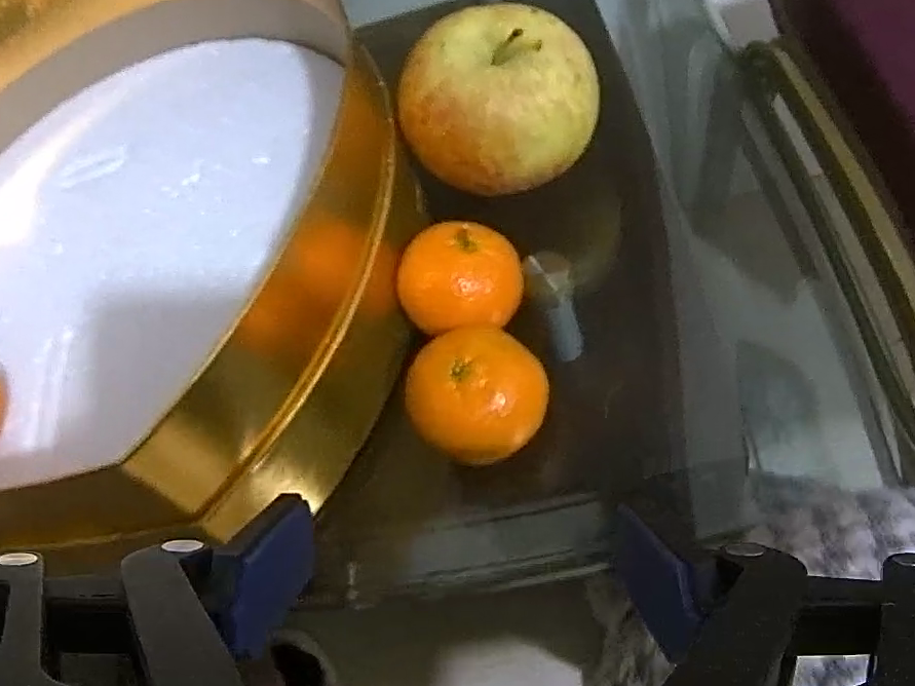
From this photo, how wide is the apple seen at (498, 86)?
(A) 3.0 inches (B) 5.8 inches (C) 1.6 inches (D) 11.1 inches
A

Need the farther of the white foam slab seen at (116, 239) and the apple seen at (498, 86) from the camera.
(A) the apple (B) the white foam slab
B

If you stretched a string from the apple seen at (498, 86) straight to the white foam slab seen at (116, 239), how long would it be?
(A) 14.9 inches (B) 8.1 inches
B

